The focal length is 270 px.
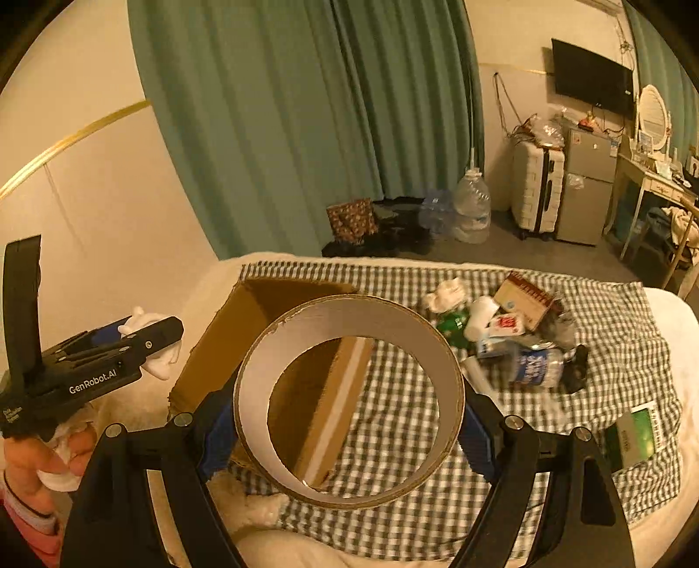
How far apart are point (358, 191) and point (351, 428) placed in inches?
72.25

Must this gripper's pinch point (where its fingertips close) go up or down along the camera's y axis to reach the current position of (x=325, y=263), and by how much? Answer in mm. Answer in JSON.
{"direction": "up", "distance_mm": 108}

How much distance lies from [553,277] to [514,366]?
0.947 feet

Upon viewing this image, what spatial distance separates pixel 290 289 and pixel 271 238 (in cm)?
71.5

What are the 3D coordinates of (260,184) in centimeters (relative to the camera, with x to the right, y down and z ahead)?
(-34.9, -42.3, 95.3)

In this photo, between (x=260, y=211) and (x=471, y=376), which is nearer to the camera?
(x=471, y=376)

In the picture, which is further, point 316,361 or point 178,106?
point 178,106

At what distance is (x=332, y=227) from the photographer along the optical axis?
1.725m

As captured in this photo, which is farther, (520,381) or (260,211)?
(260,211)

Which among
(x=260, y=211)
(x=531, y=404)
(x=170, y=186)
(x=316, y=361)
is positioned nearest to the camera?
(x=531, y=404)

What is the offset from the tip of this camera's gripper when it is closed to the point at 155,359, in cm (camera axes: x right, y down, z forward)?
(-14.6, 1.3, 3.0)

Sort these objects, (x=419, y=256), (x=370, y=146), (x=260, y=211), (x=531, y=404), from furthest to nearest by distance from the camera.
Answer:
(x=370, y=146), (x=419, y=256), (x=260, y=211), (x=531, y=404)

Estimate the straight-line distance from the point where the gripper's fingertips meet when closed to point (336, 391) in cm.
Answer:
18.8

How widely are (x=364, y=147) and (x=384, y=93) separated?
473 millimetres

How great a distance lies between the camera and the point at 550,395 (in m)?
0.321

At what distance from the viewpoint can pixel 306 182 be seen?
127.7 centimetres

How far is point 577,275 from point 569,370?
137.5 centimetres

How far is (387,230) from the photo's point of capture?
170.1 cm

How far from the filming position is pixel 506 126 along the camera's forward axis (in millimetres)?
1361

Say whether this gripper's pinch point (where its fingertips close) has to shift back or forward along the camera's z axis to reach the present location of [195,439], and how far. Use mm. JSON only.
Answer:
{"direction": "back", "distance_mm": 65}

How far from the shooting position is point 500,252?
4.782ft

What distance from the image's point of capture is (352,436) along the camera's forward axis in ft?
1.188

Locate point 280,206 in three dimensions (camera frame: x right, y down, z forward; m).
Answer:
(-0.296, -0.370, 1.092)

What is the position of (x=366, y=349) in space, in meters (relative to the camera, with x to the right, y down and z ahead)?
(0.025, 0.085, 0.398)

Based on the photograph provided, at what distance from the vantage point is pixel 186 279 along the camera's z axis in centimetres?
65.1

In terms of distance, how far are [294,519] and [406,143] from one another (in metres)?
2.151

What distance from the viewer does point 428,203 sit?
1618 mm
